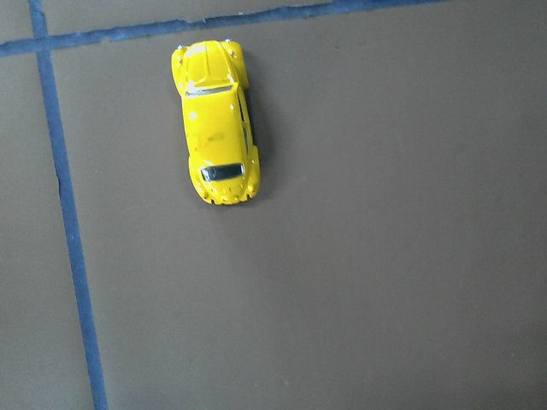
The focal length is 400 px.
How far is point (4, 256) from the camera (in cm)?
28.6
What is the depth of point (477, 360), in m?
0.292
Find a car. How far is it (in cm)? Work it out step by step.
Position in the image: (209, 72)
Opposite edges: (204, 41), (232, 203)
Size in the image = √((232 - 204)² + (203 - 41)²) = 164 px
True size ≈ 10.8 cm
Distance from the camera = focal length × true size / size in the image = 400 × 10.8 / 164 = 26.3 cm
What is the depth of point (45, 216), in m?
0.285
